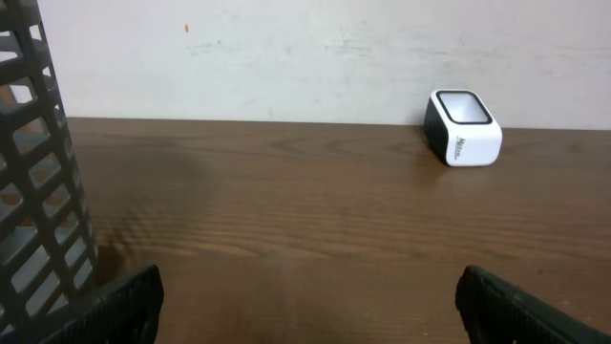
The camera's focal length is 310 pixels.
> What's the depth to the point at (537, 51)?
Approximately 0.548 meters.
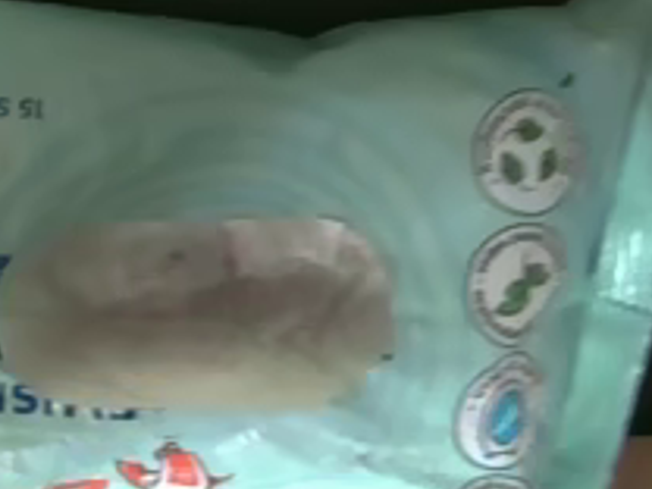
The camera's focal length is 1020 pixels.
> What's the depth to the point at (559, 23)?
Approximately 0.126 meters.
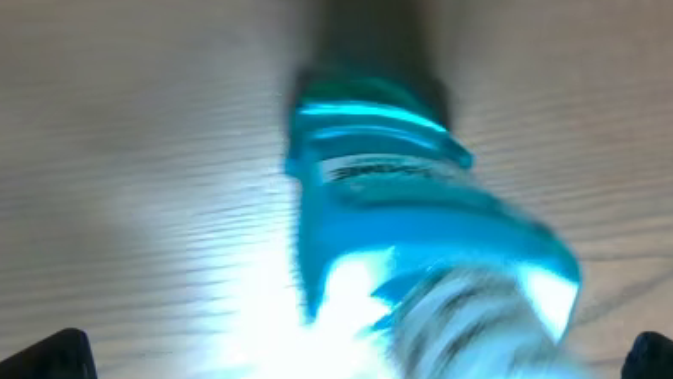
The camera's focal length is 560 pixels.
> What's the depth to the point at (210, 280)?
Approximately 0.266 meters.
